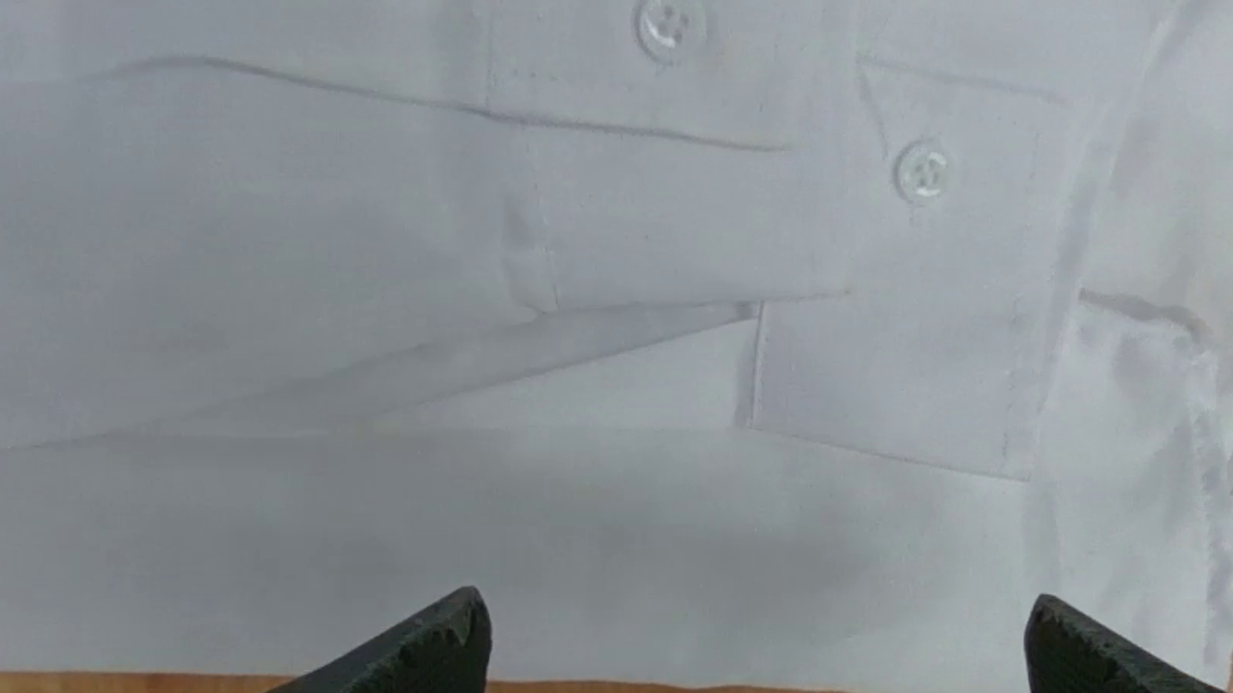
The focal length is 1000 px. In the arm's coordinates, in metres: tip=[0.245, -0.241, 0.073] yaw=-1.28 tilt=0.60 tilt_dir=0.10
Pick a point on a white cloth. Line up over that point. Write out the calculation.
White cloth: at (702, 285)
Going straight down, the gripper lands at: (718, 504)
Error right in the picture ≈ -0.003 m
Error up in the picture ≈ 0.045 m
Picture right, in the arm's axes = (cos(yaw), sin(yaw)) = (cos(-1.28), sin(-1.28)) = (0.287, -0.958)
Picture up, in the arm's axes = (-sin(yaw), cos(yaw)) = (0.958, 0.287)
Move = error right · picture right + error up · picture up = -0.003 · (0.287, -0.958) + 0.045 · (0.958, 0.287) = (0.042, 0.016) m
Goal = tip + move = (0.245, -0.241) + (0.042, 0.016) = (0.287, -0.225) m
Distance to move = √(0.042² + 0.016²) = 0.045 m
Lined up to begin with (within 0.02 m)? 0.045 ≥ 0.02, so no
